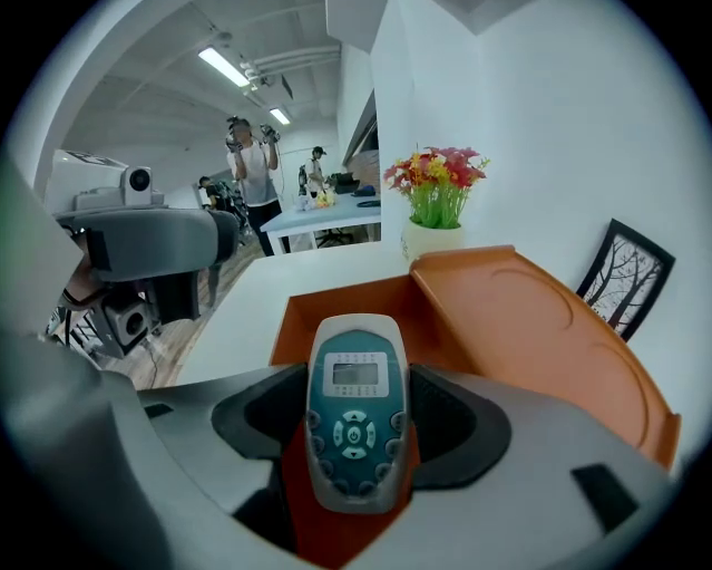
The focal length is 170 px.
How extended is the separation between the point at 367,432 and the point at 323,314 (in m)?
0.119

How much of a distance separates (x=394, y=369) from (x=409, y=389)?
0.015 m

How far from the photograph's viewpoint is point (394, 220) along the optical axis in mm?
634

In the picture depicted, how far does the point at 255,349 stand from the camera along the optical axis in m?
0.172

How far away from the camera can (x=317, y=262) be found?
0.343 metres

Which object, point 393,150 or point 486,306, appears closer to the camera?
point 486,306

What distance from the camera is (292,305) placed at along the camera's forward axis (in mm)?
155

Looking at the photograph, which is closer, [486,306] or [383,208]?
[486,306]

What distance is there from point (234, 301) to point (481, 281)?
13.28 inches

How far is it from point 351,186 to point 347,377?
9.873 feet

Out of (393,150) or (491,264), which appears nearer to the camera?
(491,264)

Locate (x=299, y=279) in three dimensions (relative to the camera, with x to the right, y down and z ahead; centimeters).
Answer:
(-10.2, -1.0, 29.3)

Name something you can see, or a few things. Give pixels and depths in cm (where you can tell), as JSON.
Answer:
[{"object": "container", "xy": [523, 324]}, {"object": "flower pot", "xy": [433, 234], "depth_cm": 22.5}, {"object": "remote control", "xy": [356, 406], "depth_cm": 7.3}]

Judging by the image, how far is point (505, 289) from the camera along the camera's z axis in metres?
0.117

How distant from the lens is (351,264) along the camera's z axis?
0.324 metres

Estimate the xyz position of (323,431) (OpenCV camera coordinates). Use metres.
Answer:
(-0.016, 0.071, 0.066)

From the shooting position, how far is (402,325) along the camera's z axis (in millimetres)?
177

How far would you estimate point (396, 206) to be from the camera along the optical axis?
0.592 metres
